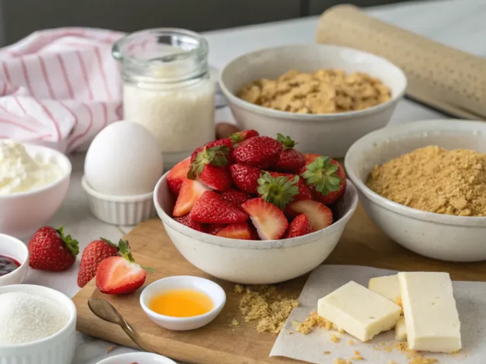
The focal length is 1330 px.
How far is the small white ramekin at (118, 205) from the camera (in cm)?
97.1
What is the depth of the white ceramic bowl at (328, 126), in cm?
104.8
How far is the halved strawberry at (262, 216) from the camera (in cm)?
85.0
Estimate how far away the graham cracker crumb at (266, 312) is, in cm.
86.2
